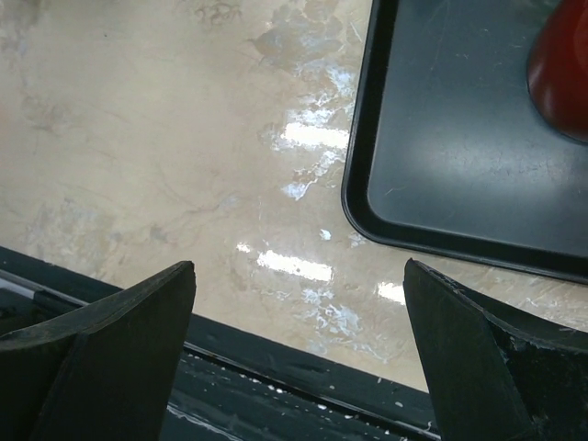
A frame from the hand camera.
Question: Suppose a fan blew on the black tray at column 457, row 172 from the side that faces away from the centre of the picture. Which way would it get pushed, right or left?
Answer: left

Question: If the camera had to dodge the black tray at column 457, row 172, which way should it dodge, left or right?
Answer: left

